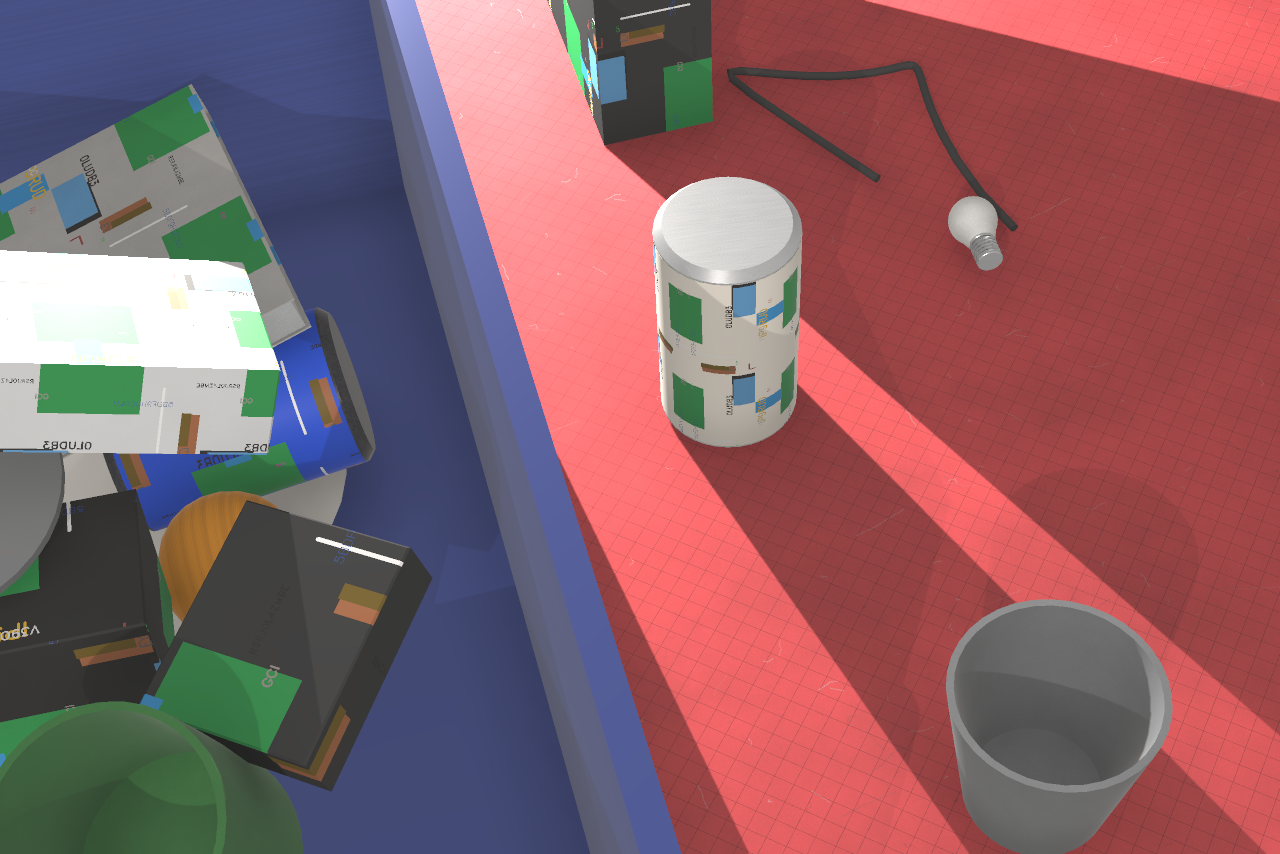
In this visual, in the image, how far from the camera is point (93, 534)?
0.74 meters

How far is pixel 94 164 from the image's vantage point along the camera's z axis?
0.92 metres

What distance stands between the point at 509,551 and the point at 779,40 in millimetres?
399

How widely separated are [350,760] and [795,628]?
20.3 cm

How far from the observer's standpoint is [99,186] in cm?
90.4

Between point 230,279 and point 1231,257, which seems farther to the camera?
point 1231,257

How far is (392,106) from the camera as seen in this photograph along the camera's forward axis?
3.148 feet

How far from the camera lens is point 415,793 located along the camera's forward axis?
2.660ft

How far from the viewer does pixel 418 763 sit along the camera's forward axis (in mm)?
820

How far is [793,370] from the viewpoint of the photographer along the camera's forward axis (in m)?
0.91

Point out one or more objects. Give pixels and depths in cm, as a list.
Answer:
- box (290, 641): 68.2 cm

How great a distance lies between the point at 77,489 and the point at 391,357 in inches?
6.47

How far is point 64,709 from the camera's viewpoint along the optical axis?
0.73 m

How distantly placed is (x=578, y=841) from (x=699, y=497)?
18.5 centimetres

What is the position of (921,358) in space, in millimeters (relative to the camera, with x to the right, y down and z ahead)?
(139, -34, 954)

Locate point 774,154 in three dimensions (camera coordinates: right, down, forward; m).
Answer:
(0.073, -0.148, 1.049)

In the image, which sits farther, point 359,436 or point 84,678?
point 359,436

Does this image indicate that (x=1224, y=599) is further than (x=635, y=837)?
Yes
